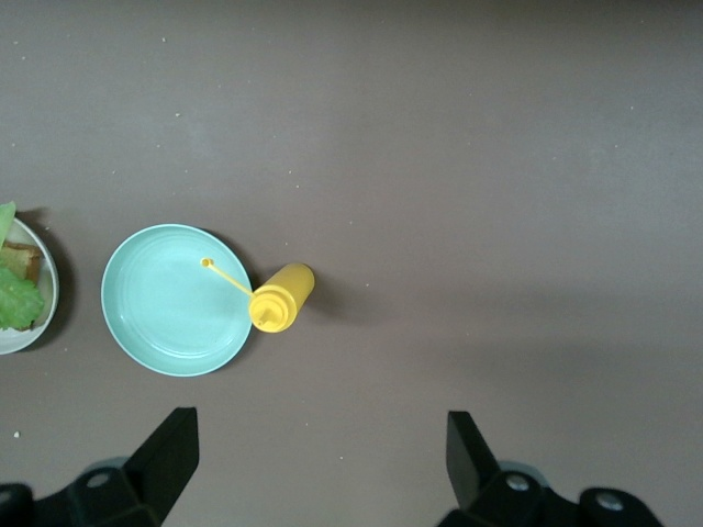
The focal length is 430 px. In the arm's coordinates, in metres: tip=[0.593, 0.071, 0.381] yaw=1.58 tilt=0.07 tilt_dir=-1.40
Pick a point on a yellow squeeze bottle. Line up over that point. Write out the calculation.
Yellow squeeze bottle: pixel (277, 302)
Spot straight below the gripper: (362, 274)
Error right in the picture ≈ -0.075 m
Error up in the picture ≈ -0.003 m
Picture right, in the arm's axes = (cos(yaw), sin(yaw)) = (cos(1.58), sin(1.58)) = (-0.009, 1.000)
Picture up, in the arm's axes = (-sin(yaw), cos(yaw)) = (-1.000, -0.009)
Move = error right × picture right + error up × picture up = -0.075 × (-0.009, 1.000) + (-0.003) × (-1.000, -0.009) = (0.004, -0.075) m
Target = tip + move = (0.593, 0.071) + (0.004, -0.075) = (0.597, -0.004) m
Distance to move = √(0.004² + (-0.075)²) = 0.075 m
Lined up already (within 0.02 m)? 0.075 ≥ 0.02, so no
